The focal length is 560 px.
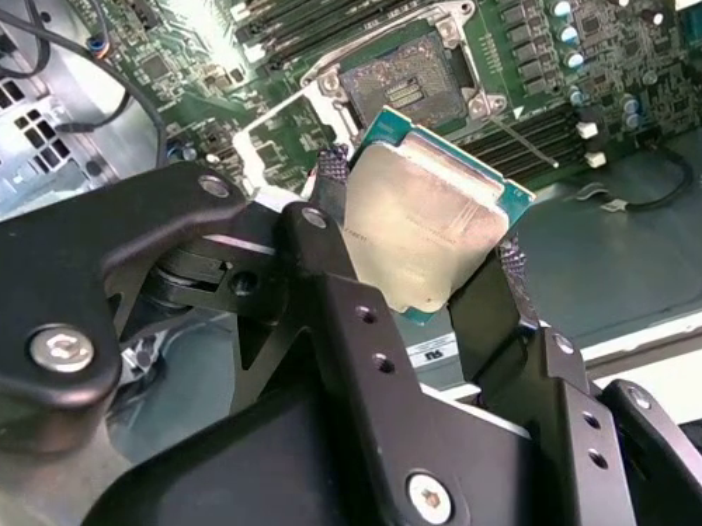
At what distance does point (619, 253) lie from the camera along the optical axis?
0.275 meters

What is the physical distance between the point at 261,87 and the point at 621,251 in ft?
0.703

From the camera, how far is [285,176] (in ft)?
1.150

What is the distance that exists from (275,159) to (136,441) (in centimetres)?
18.7

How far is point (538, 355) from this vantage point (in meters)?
0.114

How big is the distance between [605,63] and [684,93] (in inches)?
2.02

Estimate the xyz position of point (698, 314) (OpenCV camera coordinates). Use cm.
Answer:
(13.6, 2.0, 21.2)

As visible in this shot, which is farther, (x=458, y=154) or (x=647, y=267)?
(x=647, y=267)

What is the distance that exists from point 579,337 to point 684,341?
4.1 centimetres

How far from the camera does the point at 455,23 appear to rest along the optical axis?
29.0 centimetres

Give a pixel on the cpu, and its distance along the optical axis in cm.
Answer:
[416, 234], 14.4 cm

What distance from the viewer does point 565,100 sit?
12.31 inches

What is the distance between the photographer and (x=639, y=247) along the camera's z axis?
27.0 centimetres

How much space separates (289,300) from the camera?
0.098 m

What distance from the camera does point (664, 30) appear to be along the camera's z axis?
28.9 centimetres

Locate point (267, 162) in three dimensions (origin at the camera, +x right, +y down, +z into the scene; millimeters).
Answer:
(-51, -62, 346)

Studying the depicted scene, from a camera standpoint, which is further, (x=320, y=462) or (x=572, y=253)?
(x=572, y=253)

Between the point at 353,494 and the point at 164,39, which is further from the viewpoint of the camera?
the point at 164,39
